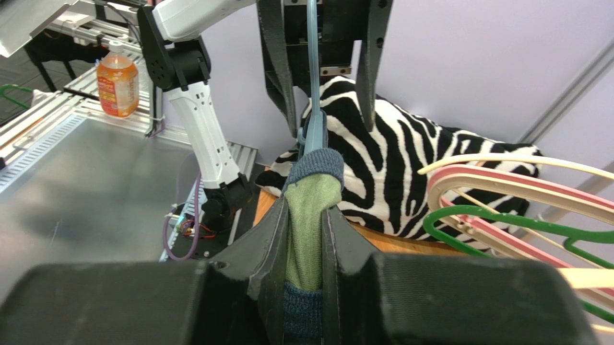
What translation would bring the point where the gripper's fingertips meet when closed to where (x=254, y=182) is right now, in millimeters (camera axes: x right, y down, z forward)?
(-135, 15, 719)

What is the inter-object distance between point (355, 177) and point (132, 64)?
0.660 m

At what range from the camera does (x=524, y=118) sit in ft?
2.748

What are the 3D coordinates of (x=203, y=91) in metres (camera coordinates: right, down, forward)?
(-0.176, -0.141, 0.544)

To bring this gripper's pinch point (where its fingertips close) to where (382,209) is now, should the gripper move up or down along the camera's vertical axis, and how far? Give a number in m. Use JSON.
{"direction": "down", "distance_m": 0.077}

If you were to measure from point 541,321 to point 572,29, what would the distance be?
3.119ft

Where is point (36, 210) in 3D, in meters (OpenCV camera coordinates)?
(-0.528, 0.078, 0.606)

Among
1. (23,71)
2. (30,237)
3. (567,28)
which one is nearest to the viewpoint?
(30,237)

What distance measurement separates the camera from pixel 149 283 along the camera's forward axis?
3.9cm

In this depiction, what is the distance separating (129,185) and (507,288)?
80.8 cm

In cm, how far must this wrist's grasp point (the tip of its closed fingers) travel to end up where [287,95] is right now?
17.6

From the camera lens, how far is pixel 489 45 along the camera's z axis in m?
0.732

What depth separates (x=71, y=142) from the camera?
76.1 cm

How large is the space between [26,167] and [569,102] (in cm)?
130.0

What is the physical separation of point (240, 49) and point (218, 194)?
0.393 meters

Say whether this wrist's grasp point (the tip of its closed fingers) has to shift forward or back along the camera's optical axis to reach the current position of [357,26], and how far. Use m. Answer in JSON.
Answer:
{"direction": "forward", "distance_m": 0.152}

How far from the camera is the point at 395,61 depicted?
30.45 inches

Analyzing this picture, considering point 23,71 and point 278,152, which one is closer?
point 278,152

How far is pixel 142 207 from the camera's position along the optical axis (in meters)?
0.684

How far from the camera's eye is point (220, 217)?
24.91 inches

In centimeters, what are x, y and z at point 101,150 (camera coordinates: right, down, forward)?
(-50.7, -5.3, 77.2)

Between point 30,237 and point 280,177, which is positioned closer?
point 30,237

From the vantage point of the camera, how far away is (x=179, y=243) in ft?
2.102

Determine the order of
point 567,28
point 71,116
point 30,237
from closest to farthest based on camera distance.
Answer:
1. point 30,237
2. point 567,28
3. point 71,116

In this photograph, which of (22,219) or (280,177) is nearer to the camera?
(22,219)

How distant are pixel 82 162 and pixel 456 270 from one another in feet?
2.879

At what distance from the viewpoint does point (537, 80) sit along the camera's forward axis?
0.773 meters
